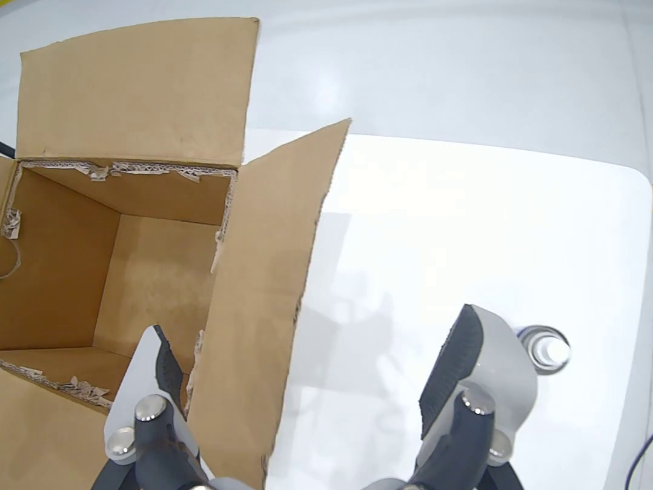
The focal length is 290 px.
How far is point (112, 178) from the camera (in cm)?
31.8
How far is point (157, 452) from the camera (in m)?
0.068
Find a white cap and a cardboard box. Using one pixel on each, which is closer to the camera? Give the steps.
White cap: at (549, 350), depth: about 22.3 cm
Cardboard box: at (94, 239), depth: about 41.6 cm
Comparison: 22.3 < 41.6
Closer to the camera: white cap
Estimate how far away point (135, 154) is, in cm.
27.6
